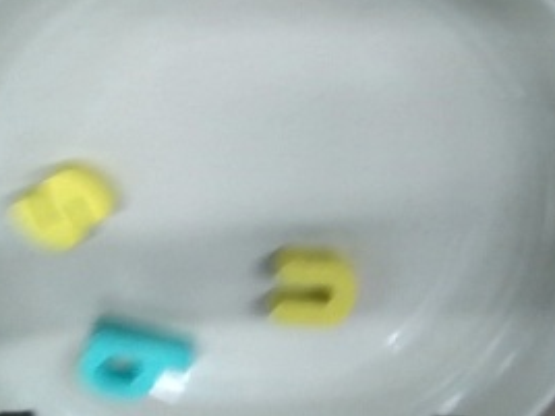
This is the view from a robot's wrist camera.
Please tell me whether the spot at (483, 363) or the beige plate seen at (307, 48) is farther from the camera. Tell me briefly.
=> I think the spot at (483, 363).
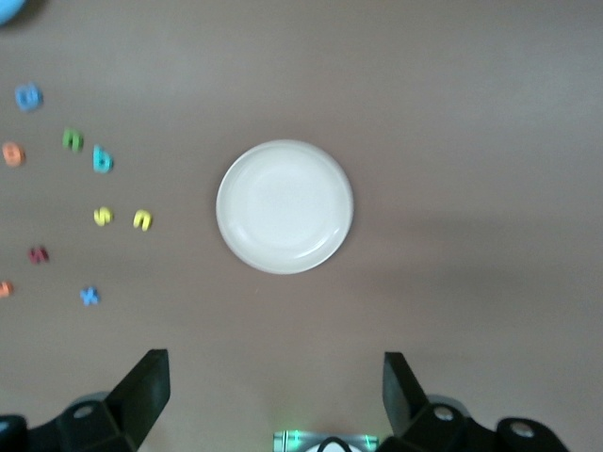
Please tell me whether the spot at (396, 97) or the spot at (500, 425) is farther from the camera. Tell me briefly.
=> I think the spot at (396, 97).
